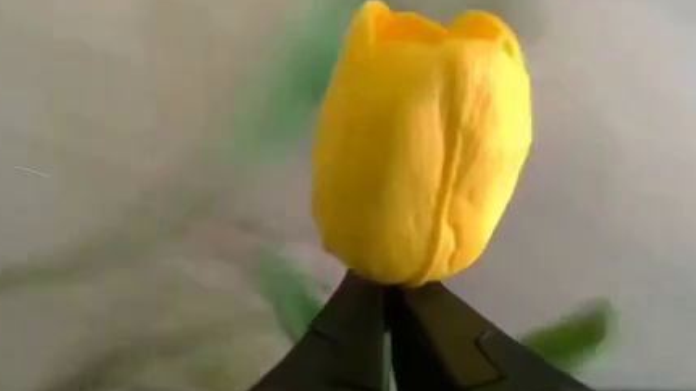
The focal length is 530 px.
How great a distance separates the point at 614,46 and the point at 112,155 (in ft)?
0.617

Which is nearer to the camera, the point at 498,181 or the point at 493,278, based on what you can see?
the point at 498,181

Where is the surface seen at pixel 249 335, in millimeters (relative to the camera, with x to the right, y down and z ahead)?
(-40, 57, 211)

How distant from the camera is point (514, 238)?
0.182 metres

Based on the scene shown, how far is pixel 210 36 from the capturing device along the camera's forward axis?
0.192 m

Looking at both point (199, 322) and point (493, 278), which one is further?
point (199, 322)

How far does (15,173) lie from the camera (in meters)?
0.223

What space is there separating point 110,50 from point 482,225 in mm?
172

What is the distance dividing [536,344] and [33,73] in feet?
0.739

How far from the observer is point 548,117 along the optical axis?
17.2 centimetres

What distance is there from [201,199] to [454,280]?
10.2cm

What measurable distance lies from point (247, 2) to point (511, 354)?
16.1 centimetres

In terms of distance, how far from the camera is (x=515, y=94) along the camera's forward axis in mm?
89

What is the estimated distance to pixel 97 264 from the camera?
222 millimetres

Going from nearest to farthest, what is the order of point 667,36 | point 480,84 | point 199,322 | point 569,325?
point 480,84, point 667,36, point 569,325, point 199,322

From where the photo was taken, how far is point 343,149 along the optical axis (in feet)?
0.298

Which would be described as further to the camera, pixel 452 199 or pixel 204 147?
pixel 204 147

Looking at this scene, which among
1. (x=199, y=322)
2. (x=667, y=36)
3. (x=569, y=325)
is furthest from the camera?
(x=199, y=322)

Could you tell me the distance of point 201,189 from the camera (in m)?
0.204

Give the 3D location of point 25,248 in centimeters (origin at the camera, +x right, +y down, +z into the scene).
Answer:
(-14.5, 2.4, 22.9)

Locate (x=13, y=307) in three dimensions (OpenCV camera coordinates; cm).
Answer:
(-15.5, 5.2, 23.7)

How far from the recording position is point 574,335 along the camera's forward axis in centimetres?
18.3

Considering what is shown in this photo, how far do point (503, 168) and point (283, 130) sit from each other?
115 millimetres
